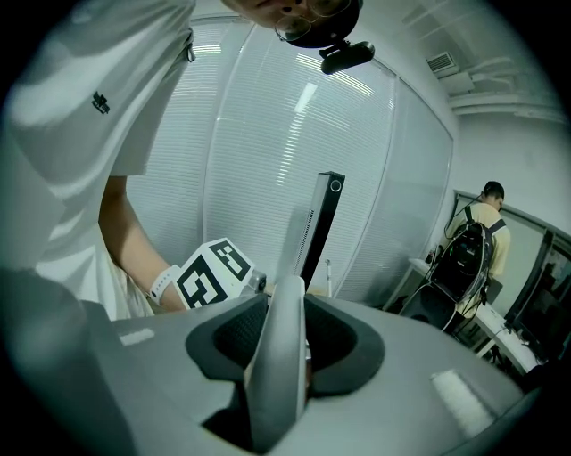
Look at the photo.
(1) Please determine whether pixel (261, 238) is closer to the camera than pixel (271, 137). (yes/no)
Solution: No
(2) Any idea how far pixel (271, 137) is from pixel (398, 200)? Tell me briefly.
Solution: It comes to 114.9 cm.
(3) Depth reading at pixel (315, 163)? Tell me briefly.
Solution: About 77.7 cm.
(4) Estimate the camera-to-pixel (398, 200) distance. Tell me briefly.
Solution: Its depth is about 97.4 cm.
